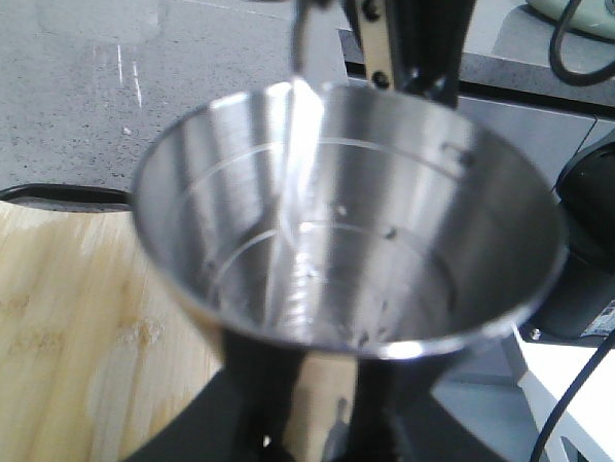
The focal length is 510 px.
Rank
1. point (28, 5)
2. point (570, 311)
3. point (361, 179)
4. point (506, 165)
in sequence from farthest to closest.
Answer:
point (28, 5) → point (570, 311) → point (361, 179) → point (506, 165)

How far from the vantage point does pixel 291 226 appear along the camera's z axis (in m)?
0.114

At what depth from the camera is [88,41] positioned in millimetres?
473

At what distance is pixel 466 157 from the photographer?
0.092m

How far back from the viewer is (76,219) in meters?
0.279

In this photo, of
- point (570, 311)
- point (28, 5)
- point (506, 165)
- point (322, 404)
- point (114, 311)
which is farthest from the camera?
point (28, 5)

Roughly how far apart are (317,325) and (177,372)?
0.121 metres

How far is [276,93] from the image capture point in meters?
0.095

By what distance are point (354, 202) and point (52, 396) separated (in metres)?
0.163

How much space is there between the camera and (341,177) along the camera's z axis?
0.109m

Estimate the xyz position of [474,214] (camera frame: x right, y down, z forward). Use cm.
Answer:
(3.1, -0.3, 9.4)

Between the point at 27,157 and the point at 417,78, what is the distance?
11.97 inches

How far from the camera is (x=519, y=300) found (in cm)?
7.5

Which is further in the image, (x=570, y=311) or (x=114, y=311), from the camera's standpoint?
(x=570, y=311)

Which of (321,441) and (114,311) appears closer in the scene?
(321,441)

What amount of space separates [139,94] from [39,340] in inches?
10.15

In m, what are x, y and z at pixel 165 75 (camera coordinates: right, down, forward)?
(-0.128, -0.140, 0.455)

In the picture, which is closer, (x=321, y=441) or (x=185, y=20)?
(x=321, y=441)

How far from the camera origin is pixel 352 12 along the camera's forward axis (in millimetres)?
116

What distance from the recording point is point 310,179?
11.0 cm

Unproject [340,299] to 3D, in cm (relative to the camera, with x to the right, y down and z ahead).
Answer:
(0.8, 1.7, 12.3)

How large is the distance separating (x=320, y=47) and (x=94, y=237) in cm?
20.4

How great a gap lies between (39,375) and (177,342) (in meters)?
0.055
